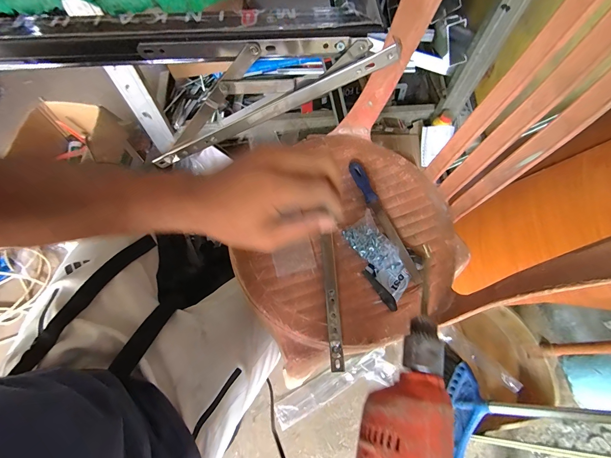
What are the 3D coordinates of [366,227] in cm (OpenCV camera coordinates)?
(10.1, -0.2, 47.5)

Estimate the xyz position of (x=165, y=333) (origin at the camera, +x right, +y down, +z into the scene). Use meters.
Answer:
(-0.242, 0.181, 0.500)

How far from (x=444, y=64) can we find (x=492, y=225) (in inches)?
24.18

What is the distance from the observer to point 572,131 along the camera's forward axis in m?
0.310

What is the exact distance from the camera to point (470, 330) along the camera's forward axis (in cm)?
80.6

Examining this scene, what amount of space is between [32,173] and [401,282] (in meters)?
0.453

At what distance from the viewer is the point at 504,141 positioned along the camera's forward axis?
0.385 metres

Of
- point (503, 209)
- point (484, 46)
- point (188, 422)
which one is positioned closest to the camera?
point (188, 422)

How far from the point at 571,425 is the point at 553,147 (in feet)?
2.663

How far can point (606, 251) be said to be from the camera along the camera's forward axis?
9.72 inches

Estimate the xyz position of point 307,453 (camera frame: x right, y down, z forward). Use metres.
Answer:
(0.006, 0.541, 0.696)

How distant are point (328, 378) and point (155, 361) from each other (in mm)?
455

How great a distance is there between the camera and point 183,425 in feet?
1.418

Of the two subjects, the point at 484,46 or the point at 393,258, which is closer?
the point at 393,258

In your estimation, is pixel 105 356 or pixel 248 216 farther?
pixel 105 356

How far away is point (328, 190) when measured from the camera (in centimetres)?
24.0

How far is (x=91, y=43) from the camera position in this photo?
26.1 cm

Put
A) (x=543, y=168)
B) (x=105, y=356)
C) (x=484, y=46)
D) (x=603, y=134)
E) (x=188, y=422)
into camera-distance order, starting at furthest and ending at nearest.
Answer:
(x=484, y=46) > (x=543, y=168) > (x=603, y=134) > (x=105, y=356) > (x=188, y=422)

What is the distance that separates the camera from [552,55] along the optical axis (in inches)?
12.49

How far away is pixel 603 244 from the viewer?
25.3cm

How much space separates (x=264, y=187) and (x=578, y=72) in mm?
347

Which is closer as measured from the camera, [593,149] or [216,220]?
[216,220]

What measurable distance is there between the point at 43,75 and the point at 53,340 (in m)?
1.266
